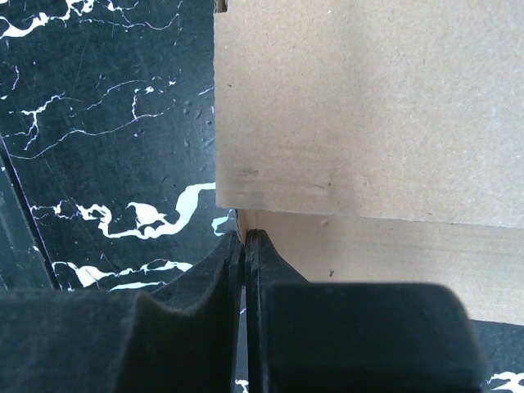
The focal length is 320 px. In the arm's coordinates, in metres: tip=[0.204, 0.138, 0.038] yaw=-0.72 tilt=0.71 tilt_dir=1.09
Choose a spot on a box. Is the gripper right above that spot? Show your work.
Box: pixel (370, 116)
Going straight down, the gripper lands at: (245, 235)
Gap right in the image ≈ 0.047 m
Gap up in the image ≈ 0.052 m
Image right, in the arm's axes = (cos(yaw), sin(yaw)) = (cos(-0.72), sin(-0.72)) = (0.752, -0.659)
Image up, in the arm's axes = (-sin(yaw), cos(yaw)) = (0.659, 0.752)
Move = gap right × image right + gap up × image up = 0.047 × (0.752, -0.659) + 0.052 × (0.659, 0.752) = (0.070, 0.008) m
New position = tip + move = (0.204, 0.138) + (0.070, 0.008) = (0.274, 0.146) m
Length of the move = √(0.070² + 0.008²) = 0.070 m
Lined up (within 0.02 m)? 0.070 ≥ 0.02, so no
